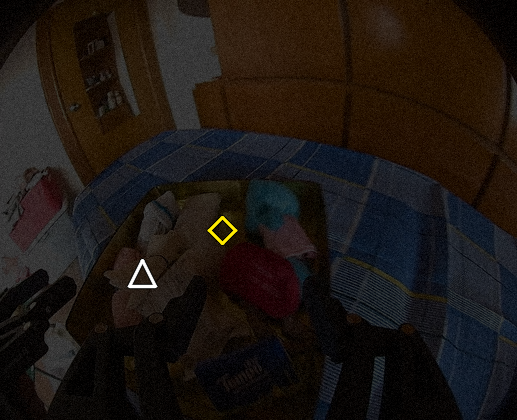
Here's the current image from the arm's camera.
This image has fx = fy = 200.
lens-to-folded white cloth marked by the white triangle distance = 16.9 cm
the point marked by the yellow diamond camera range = 27.6 cm
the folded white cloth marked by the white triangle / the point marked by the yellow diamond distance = 13.2 cm
